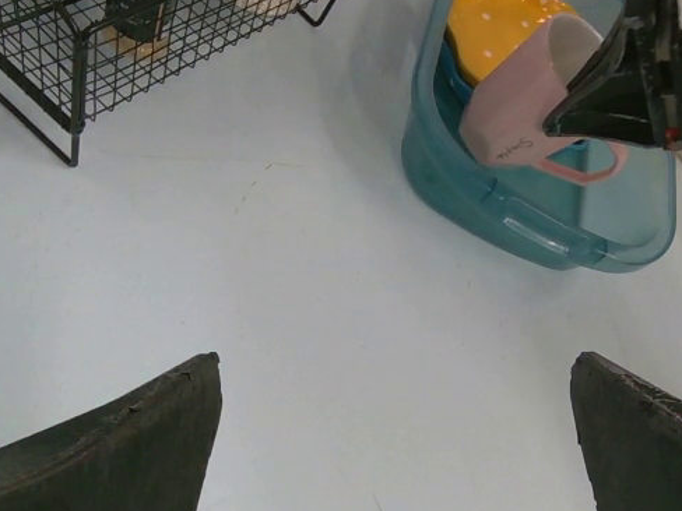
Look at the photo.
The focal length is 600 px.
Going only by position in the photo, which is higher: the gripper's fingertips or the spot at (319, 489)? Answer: the gripper's fingertips
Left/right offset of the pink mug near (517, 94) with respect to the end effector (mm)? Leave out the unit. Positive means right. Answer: +86
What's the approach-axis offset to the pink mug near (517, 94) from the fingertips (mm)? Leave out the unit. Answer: 304
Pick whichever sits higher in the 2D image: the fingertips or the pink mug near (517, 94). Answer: the pink mug near (517, 94)
